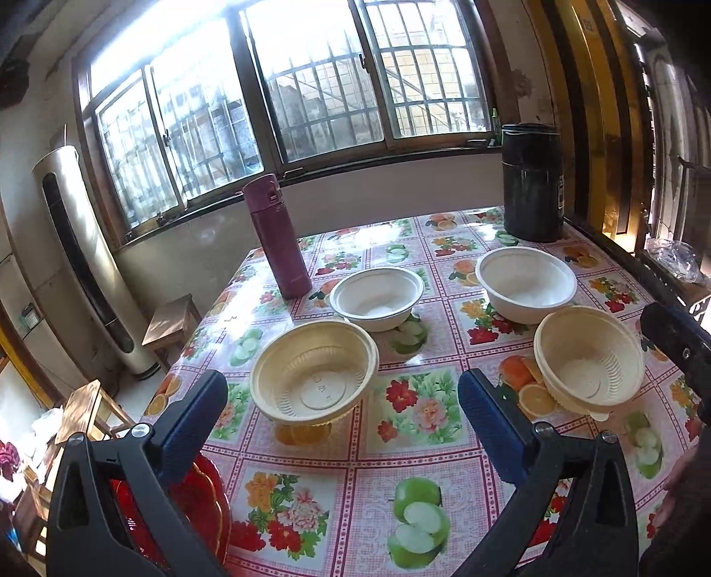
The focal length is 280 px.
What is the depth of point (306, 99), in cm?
123.3
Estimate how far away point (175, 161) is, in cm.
133.3
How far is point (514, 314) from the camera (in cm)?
28.8
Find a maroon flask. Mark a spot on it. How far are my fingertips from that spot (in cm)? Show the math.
Where the fingertips would meet: pixel (340, 363), depth ≈ 13.1 cm
Maroon flask: pixel (262, 193), depth ≈ 40.0 cm
Forward = object depth − fingertip depth = 40.0 − 13.1 = 26.9 cm
Right of the fingertips ≈ -12.3 cm
Down from the fingertips ≈ -18.9 cm
Total distance = √(forward² + right² + down²) = √(26.9² + (-12.3)² + (-18.9)²) = 35.1 cm
